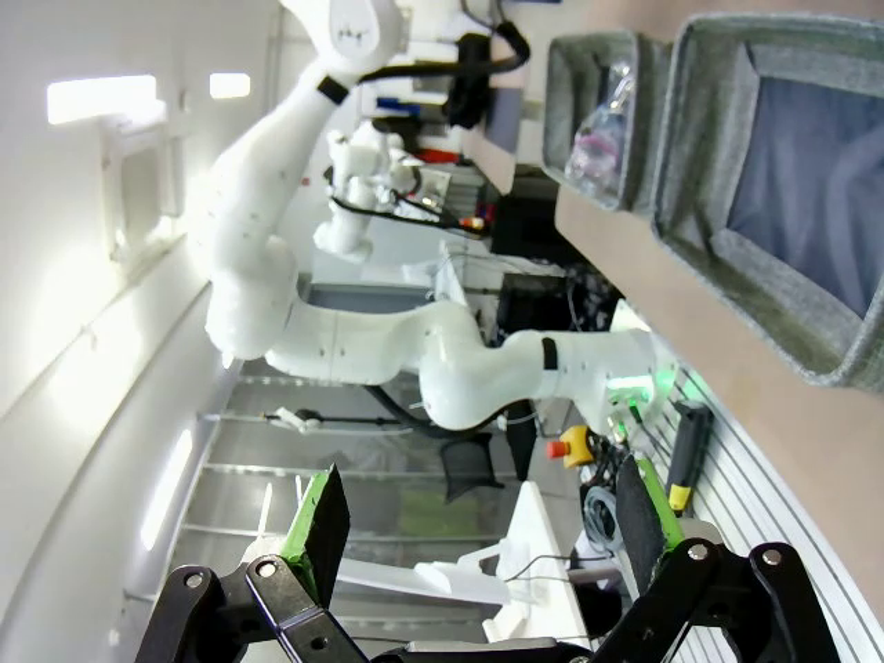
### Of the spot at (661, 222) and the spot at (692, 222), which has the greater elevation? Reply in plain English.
The one that's higher is the spot at (661, 222).

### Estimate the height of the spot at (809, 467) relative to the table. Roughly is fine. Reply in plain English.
Measured up from the table, the spot at (809, 467) is at 0.00 meters.

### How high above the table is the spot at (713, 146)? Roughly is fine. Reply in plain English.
Measured up from the table, the spot at (713, 146) is at 0.02 meters.

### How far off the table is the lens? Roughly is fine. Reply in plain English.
The lens's height over the table is 0.33 meters.

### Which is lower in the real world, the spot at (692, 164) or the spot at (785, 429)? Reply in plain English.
Of the spot at (692, 164) and the spot at (785, 429), the spot at (785, 429) is lower.

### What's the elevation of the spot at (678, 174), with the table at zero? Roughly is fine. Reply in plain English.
The spot at (678, 174) is 0.06 meters above the table.

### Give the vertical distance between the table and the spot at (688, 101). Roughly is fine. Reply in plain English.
The spot at (688, 101) is 0.06 meters above the table.

